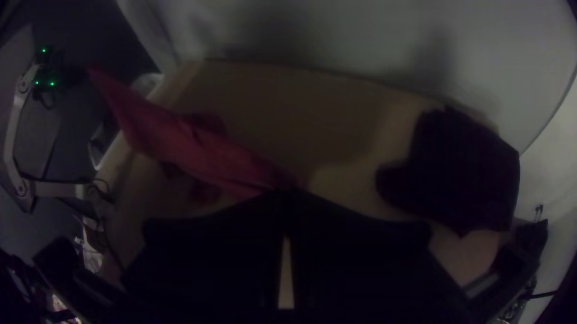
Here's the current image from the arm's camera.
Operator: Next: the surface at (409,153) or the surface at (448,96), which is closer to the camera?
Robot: the surface at (409,153)
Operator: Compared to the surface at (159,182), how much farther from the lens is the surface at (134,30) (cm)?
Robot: 69.6 centimetres
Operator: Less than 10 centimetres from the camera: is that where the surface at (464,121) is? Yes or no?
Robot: no
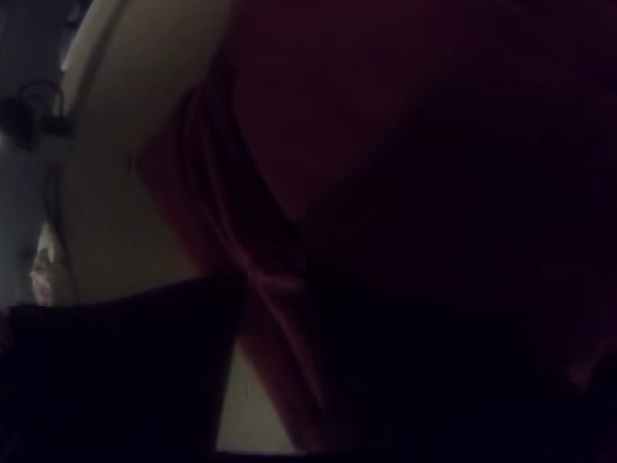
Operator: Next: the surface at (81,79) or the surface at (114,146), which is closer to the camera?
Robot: the surface at (114,146)
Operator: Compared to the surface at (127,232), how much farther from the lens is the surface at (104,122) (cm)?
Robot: 4.5 centimetres
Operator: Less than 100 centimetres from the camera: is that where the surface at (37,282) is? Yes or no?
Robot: no
